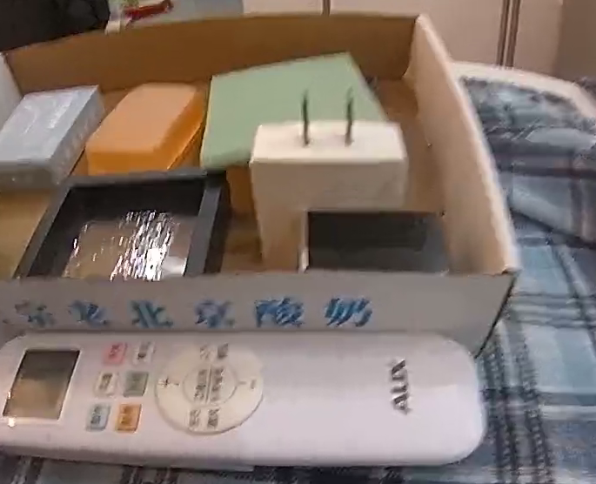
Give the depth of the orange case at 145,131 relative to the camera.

Roughly 22.4 cm.

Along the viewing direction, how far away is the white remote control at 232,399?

Roughly 13.1 cm.

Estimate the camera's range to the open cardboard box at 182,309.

Roughly 14.2 cm.

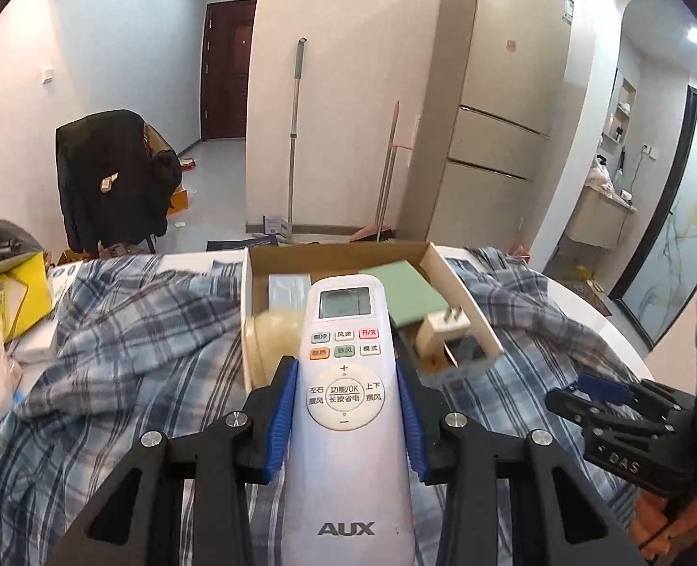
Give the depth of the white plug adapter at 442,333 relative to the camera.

Roughly 26.3 cm.

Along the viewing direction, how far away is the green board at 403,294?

Roughly 32.0 cm.

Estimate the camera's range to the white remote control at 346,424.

Roughly 9.3 cm.

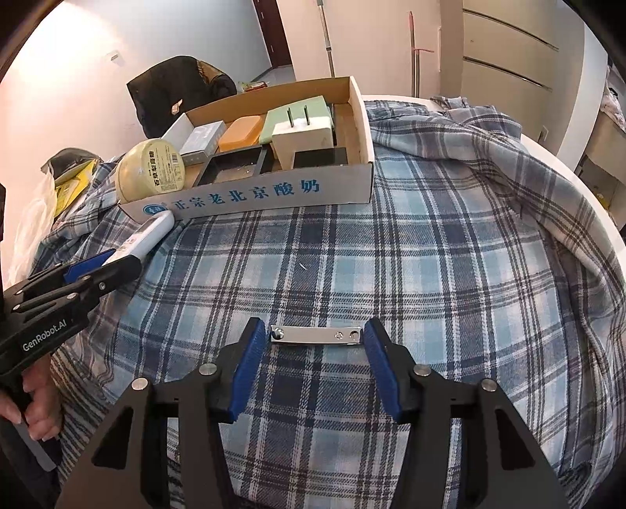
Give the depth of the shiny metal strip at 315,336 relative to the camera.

Roughly 12.6 cm.

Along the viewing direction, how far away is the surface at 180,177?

Roughly 21.0 cm.

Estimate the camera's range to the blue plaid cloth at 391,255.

Roughly 14.8 cm.

